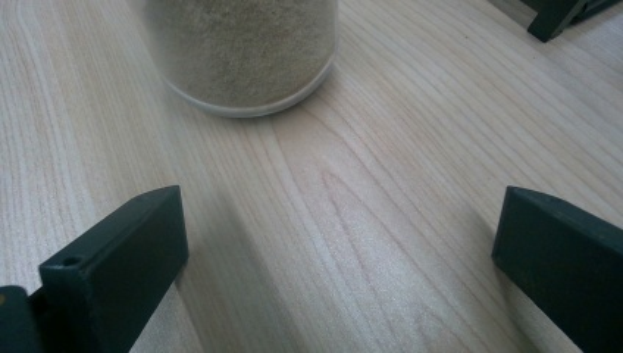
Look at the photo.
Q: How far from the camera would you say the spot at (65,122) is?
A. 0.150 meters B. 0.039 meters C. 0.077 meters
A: A
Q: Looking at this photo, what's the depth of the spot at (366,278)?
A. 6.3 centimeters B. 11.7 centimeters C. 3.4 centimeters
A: B
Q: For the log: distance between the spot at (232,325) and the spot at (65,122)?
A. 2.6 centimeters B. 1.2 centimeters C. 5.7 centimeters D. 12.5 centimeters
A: D
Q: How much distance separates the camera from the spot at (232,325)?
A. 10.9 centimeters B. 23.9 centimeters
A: A
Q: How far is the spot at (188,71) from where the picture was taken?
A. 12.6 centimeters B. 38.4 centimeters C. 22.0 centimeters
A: A
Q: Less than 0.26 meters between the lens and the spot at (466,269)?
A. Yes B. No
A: A
